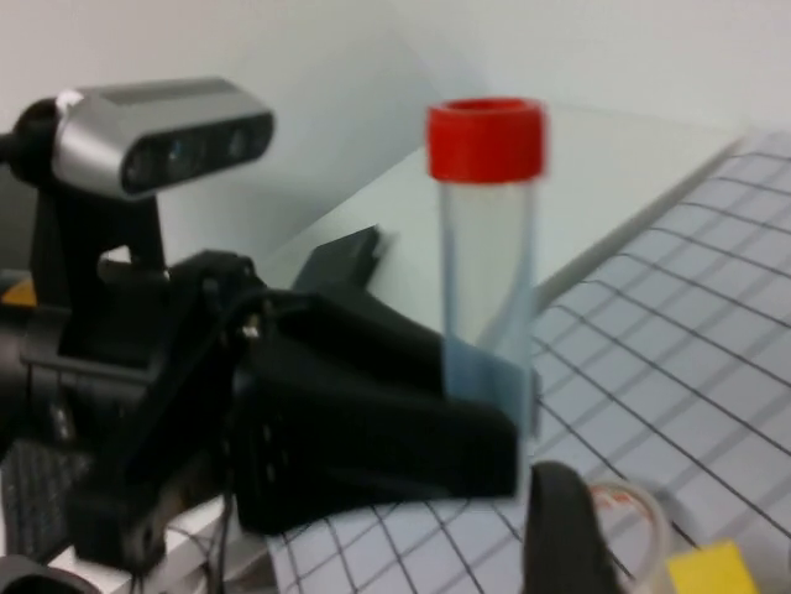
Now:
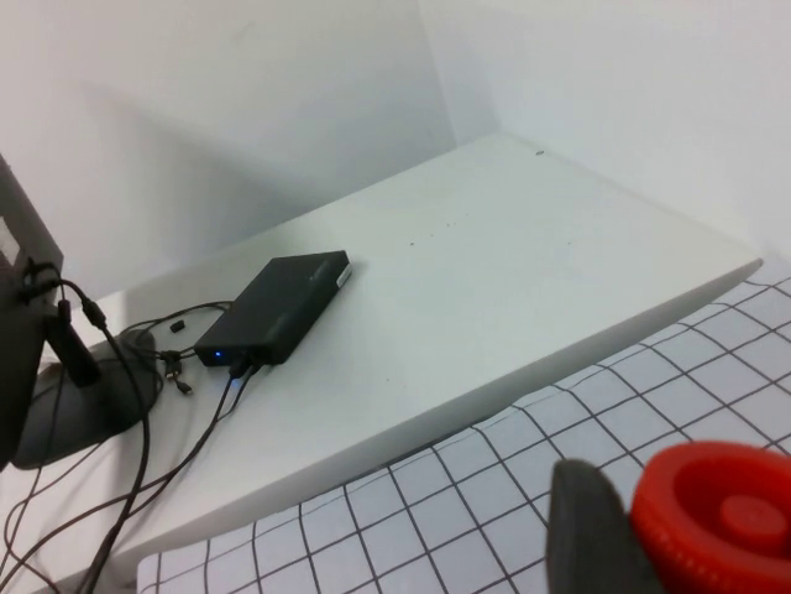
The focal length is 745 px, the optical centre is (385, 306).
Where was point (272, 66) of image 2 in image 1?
[277, 82]
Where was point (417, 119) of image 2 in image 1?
[418, 102]
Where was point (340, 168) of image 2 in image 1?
[357, 162]
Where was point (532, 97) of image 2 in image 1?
[515, 51]
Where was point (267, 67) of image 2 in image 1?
[273, 84]
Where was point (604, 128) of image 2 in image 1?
[584, 59]
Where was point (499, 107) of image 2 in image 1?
[490, 70]
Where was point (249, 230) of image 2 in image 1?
[287, 237]
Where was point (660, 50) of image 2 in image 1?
out of view
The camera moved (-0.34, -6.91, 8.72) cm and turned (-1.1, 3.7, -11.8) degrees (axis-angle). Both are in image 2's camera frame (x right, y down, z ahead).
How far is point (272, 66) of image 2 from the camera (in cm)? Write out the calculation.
Same point in image 1: (277, 82)
Lens distortion: small
With the camera's turn undone = (277, 82) rotated by (1.1, -3.7, 11.8) degrees = (277, 42)
Parallax in y = 42 - 66 = -24 px
Pixels from centre = 42 - 306 = -264 px
Depth = (focal length · move down - pixels from centre · move ahead) / parallax = (745 · (-6.91) - (-264) · 8.72) / (-24) = (-5147.95 - (-2302.08)) / (-24) = -2845.87 / (-24) = 118.6 cm
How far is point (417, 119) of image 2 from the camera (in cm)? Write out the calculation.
Same point in image 1: (418, 102)
Lens distortion: small
With the camera's turn undone = (418, 102) rotated by (1.1, -3.7, 11.8) degrees = (413, 93)
Parallax in y = 93 - 119 = -26 px
Pixels from centre = 93 - 306 = -213 px
Depth = (focal length · move down - pixels from centre · move ahead) / parallax = (745 · (-6.91) - (-213) · 8.72) / (-26) = (-5147.95 - (-1857.36)) / (-26) = -3290.59 / (-26) = 126.6 cm
